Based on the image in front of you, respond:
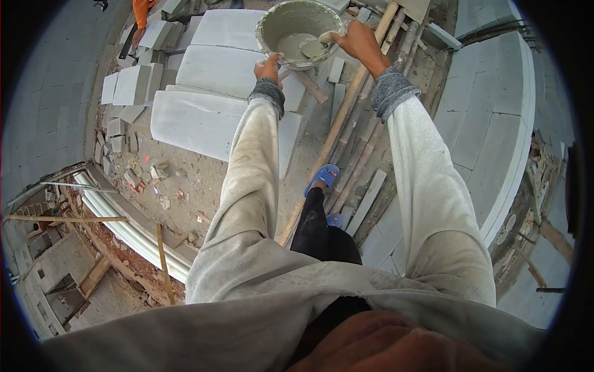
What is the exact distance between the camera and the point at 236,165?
1.071ft

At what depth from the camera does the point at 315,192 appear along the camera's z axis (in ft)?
3.585

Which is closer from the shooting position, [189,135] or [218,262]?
[218,262]

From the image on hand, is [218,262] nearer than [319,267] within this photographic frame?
Yes

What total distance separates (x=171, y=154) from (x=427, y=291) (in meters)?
2.154

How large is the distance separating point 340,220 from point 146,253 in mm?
2264

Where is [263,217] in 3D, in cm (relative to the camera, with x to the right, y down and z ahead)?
(-4.6, 4.5, 31.9)

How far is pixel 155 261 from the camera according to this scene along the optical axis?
171.1 centimetres

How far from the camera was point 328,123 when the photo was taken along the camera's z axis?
4.471 feet

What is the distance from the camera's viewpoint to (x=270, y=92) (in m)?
0.377

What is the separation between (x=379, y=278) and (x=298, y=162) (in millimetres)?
1274

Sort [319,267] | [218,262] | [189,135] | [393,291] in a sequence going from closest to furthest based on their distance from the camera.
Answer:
[393,291] → [218,262] → [319,267] → [189,135]

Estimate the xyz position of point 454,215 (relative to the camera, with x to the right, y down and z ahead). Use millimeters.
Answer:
(219, 33, 183)

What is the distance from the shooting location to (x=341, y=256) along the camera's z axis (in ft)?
2.277

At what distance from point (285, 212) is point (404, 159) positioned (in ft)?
4.676

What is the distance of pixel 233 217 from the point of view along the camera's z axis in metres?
0.273

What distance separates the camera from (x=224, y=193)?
0.324 m

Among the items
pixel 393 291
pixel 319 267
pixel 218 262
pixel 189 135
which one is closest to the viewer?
pixel 393 291

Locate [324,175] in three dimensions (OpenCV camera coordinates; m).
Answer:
(0.215, -0.102, 1.200)

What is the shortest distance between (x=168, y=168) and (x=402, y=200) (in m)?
2.024

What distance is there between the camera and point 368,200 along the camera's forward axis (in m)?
1.376

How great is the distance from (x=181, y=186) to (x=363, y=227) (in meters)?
1.806
